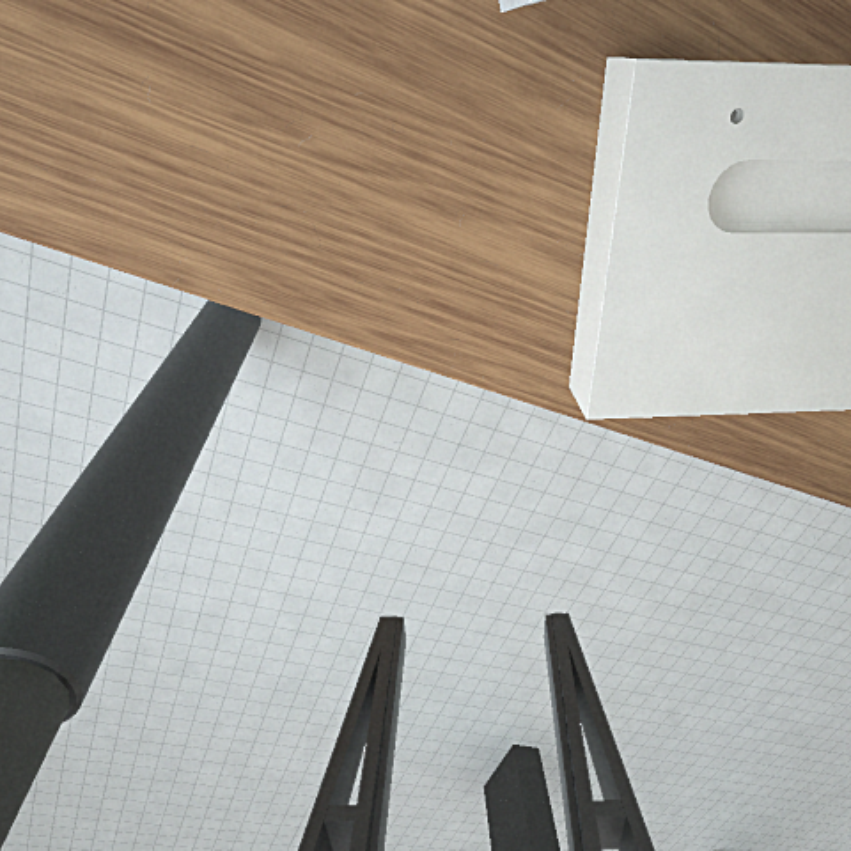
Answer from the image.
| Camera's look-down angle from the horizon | 59 deg |
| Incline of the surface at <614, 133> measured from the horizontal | 90 deg |
